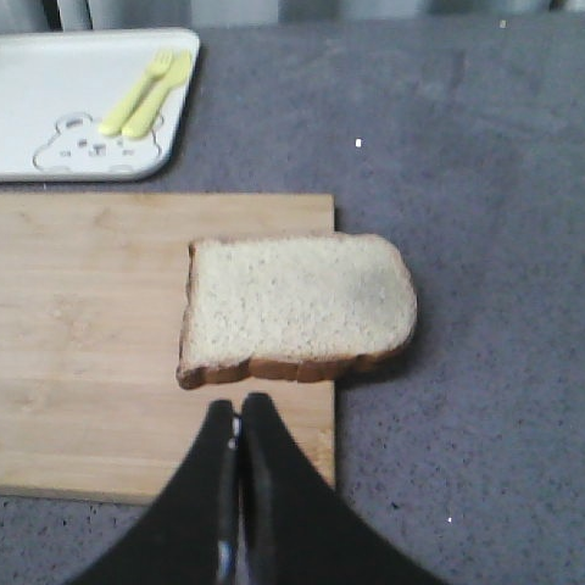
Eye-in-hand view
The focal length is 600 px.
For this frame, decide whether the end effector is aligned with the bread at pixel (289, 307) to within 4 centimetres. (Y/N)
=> N
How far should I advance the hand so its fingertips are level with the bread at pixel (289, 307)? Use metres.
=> 0.226 metres ahead.
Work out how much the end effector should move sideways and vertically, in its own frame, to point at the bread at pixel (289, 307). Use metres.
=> It's 0.027 metres right and 0.069 metres down.
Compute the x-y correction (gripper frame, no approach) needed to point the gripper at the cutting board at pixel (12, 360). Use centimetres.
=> Move 13.9 centimetres left and 10.4 centimetres down.
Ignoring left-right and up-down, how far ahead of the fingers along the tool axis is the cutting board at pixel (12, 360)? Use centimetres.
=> Estimated 22.6 centimetres.
